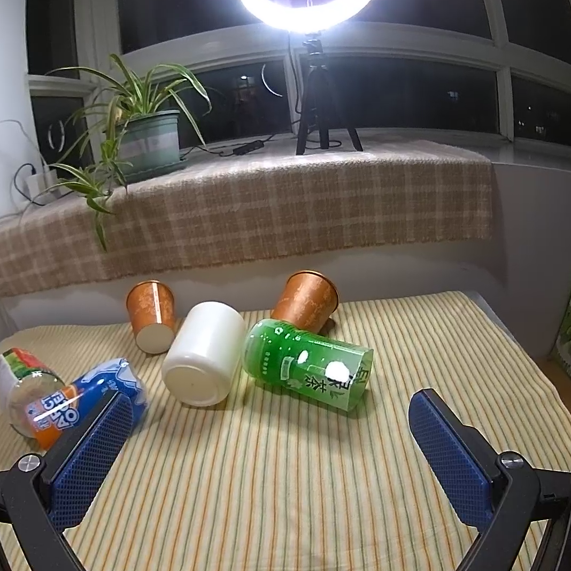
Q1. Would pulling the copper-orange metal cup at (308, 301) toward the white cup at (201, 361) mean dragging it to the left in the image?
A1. yes

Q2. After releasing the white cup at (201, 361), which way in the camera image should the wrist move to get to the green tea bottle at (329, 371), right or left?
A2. right

